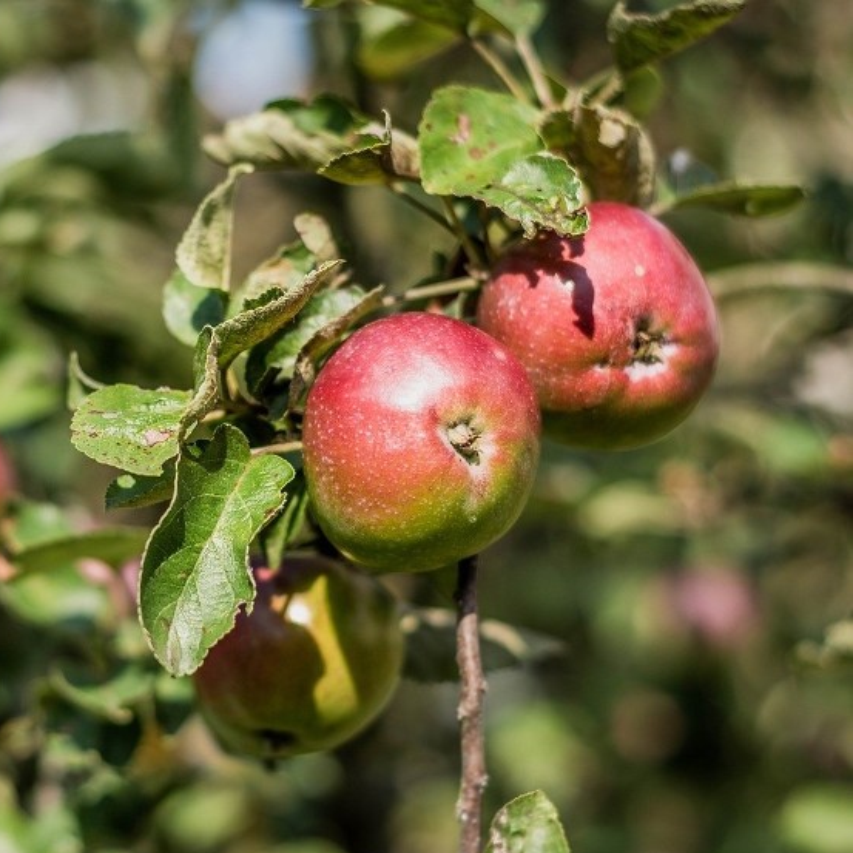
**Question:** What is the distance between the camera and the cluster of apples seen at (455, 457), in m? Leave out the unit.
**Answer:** 0.562

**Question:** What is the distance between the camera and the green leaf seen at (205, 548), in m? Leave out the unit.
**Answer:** 0.566

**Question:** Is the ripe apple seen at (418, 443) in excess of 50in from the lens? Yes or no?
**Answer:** No.

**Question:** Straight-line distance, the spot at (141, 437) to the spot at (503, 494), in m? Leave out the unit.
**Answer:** 0.101

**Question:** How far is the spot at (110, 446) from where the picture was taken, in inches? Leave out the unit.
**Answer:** 22.5

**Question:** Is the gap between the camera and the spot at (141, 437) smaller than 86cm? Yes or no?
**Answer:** Yes.

